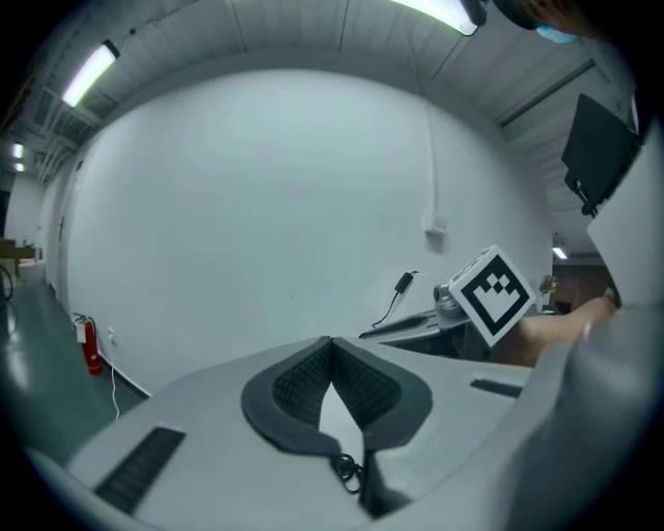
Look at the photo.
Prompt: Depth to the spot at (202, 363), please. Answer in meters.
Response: Roughly 0.51 m.

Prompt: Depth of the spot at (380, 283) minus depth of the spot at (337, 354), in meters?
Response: The spot at (380, 283) is farther by 0.49 m.

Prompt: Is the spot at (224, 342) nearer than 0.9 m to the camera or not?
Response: Yes

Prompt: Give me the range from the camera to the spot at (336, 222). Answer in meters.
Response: Around 0.57 m.

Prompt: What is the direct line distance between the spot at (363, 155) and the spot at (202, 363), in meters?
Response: roughly 1.15 m

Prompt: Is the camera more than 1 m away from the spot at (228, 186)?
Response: No

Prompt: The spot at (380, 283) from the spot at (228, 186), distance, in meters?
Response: About 0.72 m apart.

